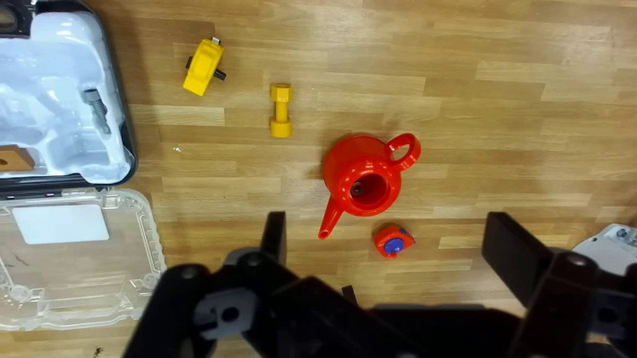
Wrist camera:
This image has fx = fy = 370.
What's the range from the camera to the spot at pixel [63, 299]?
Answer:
60.2 centimetres from the camera.
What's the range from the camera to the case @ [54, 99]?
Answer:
43.2 centimetres from the camera.
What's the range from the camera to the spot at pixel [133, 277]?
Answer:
60.3 centimetres from the camera.
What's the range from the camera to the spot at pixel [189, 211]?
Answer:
56.4 centimetres from the camera.
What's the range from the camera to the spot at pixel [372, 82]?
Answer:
50.1 centimetres from the camera.
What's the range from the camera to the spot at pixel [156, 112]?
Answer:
48.7 centimetres from the camera.
